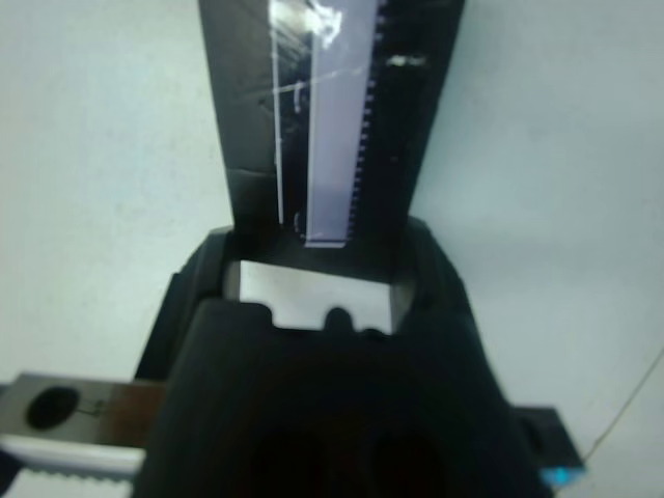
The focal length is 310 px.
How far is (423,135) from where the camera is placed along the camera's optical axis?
3.05 inches

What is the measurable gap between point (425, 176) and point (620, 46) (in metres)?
0.089

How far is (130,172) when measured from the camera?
0.434 ft

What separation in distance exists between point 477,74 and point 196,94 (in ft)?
0.366

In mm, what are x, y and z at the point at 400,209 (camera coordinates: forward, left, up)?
(90, -25, 12)

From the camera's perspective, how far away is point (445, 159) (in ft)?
0.410

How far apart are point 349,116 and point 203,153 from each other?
7.8 centimetres

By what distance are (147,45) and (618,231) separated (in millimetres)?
215

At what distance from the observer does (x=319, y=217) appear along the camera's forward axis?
93 mm

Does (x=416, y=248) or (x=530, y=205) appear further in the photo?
(x=530, y=205)

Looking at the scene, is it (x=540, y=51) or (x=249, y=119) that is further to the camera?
(x=540, y=51)

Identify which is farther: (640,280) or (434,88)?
(640,280)

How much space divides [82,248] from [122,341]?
4.9 centimetres

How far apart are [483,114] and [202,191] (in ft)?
0.394

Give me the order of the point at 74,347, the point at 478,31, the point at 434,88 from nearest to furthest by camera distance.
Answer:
the point at 434,88, the point at 478,31, the point at 74,347

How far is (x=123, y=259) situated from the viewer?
141 mm

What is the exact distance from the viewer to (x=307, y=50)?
0.226 ft

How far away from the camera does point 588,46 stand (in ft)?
0.371

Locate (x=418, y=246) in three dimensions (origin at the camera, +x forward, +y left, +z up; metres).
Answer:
(0.090, -0.030, 0.001)

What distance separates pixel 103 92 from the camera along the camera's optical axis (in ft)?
0.410

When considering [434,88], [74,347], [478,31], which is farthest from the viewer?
[74,347]

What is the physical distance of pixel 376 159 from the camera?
8.2 cm

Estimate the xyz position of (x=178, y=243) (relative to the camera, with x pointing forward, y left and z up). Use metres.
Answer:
(0.139, 0.063, 0.004)
